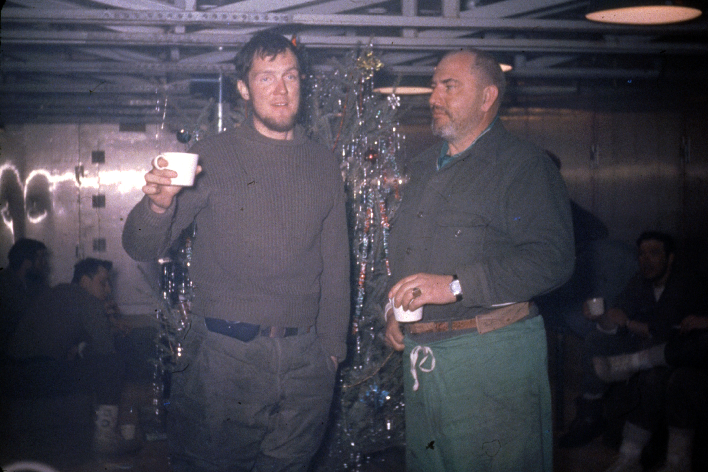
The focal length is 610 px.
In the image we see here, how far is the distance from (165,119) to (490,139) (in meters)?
9.92

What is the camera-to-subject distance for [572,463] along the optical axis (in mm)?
4402

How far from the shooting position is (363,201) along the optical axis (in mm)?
3914

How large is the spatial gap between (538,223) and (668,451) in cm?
287

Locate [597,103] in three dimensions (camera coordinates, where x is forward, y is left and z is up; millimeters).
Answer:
(8805, -3538, 1929)

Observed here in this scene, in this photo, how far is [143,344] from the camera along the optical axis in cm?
616

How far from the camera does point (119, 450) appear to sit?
482cm

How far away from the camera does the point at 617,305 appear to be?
485 centimetres

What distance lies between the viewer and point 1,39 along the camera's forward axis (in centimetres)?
434

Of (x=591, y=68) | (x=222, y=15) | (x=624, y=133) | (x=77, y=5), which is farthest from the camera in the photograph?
(x=624, y=133)

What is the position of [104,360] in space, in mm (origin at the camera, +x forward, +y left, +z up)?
(4926, 2025, -1015)

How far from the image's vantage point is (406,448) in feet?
7.88

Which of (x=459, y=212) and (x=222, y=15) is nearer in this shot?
(x=459, y=212)

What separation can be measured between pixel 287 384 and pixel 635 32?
3.47 m

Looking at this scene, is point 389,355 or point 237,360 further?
point 389,355

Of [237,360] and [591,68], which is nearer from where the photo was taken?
[237,360]

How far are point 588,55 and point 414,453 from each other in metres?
6.30

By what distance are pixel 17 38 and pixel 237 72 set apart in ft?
8.83

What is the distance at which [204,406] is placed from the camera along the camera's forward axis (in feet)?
7.55

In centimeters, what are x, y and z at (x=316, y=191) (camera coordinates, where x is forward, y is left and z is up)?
(251, 15, 18)

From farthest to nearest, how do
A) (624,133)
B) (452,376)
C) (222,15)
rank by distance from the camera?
(624,133)
(222,15)
(452,376)

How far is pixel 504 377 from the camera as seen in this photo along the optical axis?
7.09 ft

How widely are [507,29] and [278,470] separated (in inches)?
126
